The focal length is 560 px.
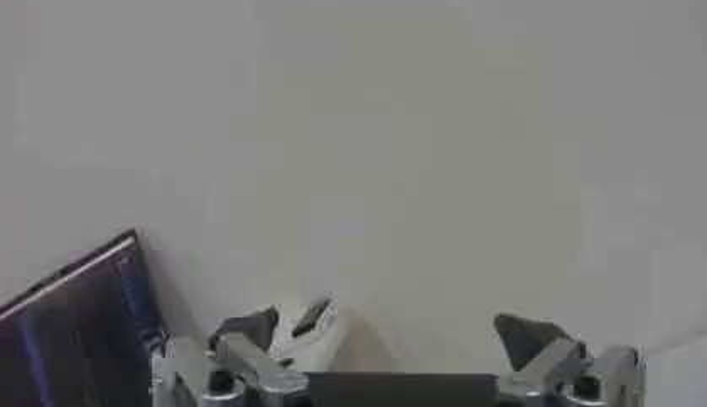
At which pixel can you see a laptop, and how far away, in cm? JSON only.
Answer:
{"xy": [70, 352], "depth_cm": 85.5}

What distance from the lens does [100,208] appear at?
2.771ft

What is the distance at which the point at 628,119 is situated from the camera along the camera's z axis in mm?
634

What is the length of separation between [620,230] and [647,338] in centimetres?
14.3

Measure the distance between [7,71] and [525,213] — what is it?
77.2cm

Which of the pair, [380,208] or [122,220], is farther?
[122,220]

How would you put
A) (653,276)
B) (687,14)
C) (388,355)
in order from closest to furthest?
(687,14) < (653,276) < (388,355)

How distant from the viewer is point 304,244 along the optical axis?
777 mm

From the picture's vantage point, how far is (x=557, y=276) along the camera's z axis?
698 mm

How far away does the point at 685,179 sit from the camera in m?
0.634

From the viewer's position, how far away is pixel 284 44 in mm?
720

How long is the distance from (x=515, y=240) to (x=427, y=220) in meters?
0.114

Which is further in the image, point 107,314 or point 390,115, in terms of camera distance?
point 107,314

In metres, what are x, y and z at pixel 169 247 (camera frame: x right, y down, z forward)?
(-0.272, 0.065, 0.831)

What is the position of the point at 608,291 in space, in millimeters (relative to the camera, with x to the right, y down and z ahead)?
(317, 109, 686)

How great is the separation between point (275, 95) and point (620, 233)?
46.8 centimetres

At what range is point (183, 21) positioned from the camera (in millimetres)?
747

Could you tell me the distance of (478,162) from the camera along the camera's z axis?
2.268 ft
